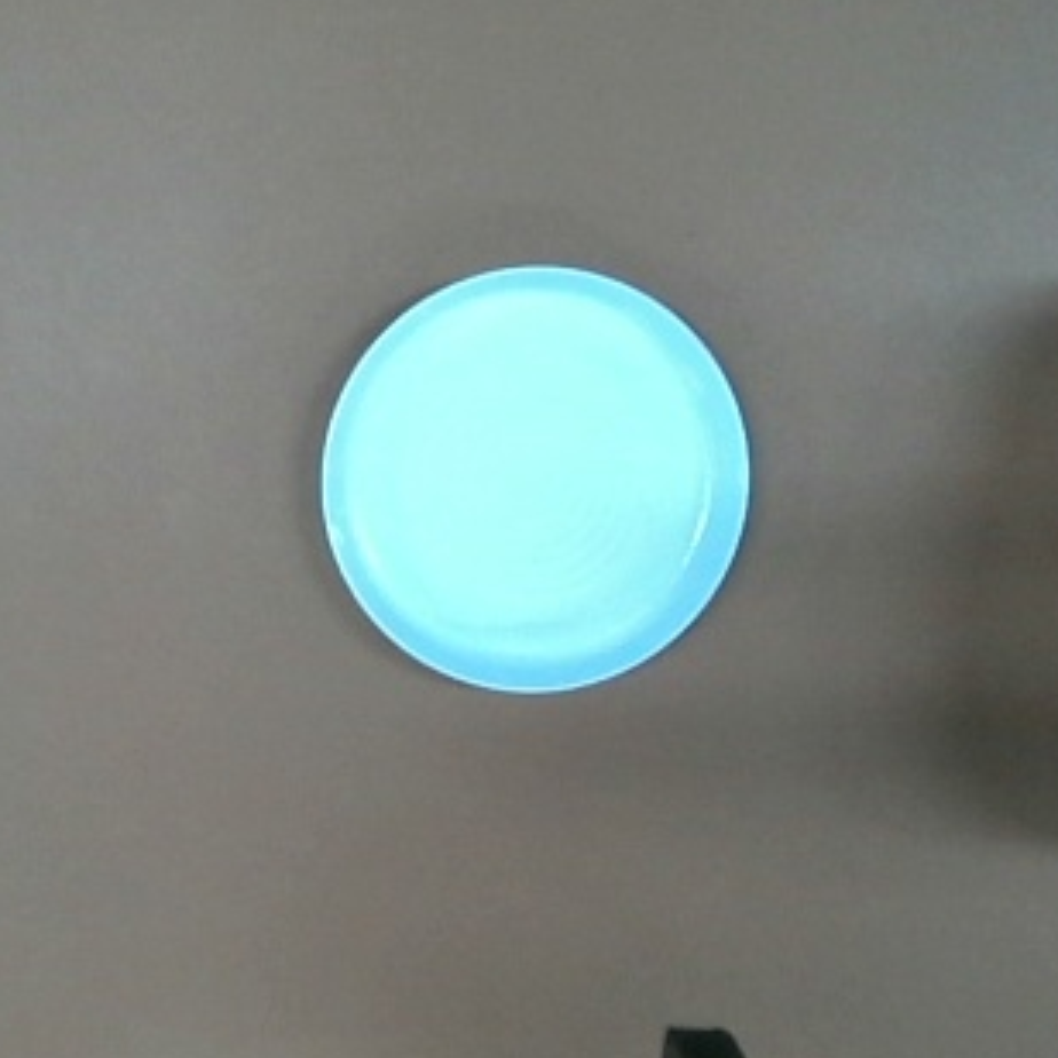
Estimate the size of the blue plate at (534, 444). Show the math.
Actual size ≈ 18.5 cm
Opposite edges: (535, 269), (535, 692)
Apparent size = 692 - 269 = 423 px
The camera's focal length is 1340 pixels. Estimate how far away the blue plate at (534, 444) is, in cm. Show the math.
Depth = focal length · actual size / apparent size = 1340 · 18.5 / 423 = 58.6 cm
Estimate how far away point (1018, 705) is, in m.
0.606
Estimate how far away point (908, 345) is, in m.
0.585
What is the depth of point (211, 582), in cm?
61.0
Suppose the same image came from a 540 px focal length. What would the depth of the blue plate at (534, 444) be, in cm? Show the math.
Depth = focal length · actual size / apparent size = 540 · 18.5 / 423 = 23.6 cm
